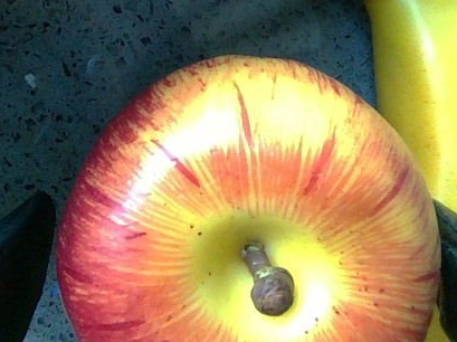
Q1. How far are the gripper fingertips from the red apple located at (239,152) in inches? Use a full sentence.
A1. The red apple located at (239,152) sits 1.4 inches from the gripper's fingertips.

